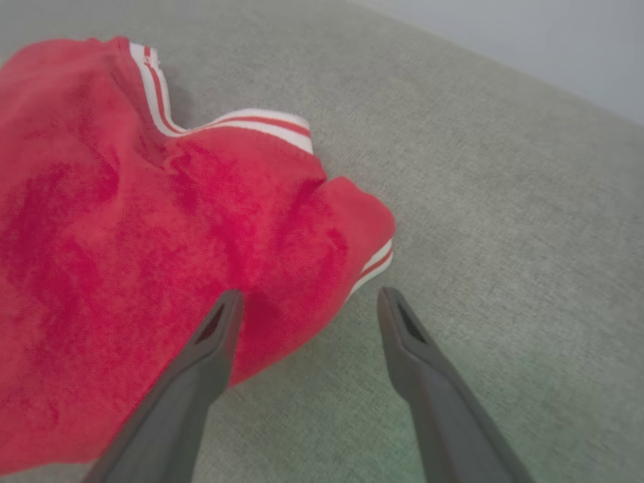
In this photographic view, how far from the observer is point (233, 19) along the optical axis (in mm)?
282

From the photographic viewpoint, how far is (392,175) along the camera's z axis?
0.193m

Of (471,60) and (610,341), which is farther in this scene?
(471,60)

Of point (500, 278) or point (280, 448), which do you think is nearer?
point (280, 448)

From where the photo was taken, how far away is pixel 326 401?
14.1 centimetres

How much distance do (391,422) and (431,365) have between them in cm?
7.6

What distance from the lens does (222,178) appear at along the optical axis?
0.142 metres

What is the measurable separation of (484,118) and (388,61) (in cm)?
8.3

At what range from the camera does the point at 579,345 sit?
152 millimetres

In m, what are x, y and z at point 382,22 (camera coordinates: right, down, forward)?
(0.051, -0.185, 0.278)

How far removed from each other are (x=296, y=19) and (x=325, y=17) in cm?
2.5

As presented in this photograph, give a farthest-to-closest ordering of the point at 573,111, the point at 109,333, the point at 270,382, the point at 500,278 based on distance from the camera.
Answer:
the point at 573,111 > the point at 500,278 > the point at 270,382 > the point at 109,333

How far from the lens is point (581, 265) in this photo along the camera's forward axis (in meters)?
0.170

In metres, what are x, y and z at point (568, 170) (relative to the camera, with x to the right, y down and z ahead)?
(0.145, -0.042, 0.200)

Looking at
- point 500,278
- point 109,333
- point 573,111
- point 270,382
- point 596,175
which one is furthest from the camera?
point 573,111

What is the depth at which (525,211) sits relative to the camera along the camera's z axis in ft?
0.603

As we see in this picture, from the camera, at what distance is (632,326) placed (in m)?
0.158

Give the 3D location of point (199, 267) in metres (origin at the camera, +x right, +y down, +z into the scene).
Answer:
(-0.048, 0.010, 0.126)

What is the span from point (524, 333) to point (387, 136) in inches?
5.11

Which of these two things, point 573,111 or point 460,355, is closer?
point 460,355

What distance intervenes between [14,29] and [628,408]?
1.844ft

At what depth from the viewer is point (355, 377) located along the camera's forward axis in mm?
145

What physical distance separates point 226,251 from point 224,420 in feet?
0.239
